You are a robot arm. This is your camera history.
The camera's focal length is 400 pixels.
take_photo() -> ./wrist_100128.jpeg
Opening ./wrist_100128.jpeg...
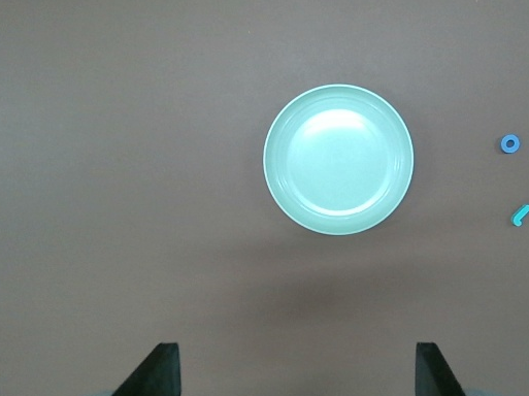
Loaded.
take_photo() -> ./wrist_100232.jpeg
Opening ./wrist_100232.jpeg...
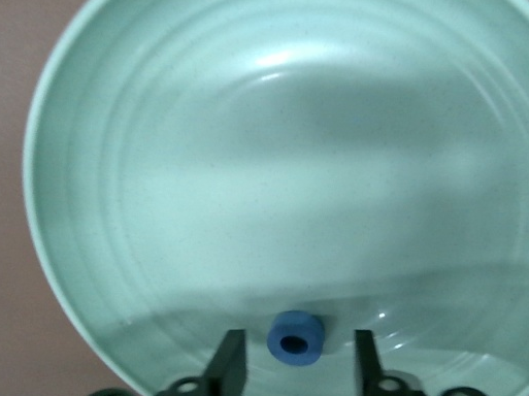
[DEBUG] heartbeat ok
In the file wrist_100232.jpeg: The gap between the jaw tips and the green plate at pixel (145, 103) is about 11 cm.
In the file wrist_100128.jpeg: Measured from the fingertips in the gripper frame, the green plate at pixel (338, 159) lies 3 cm to the right, 8 cm up and 39 cm forward.
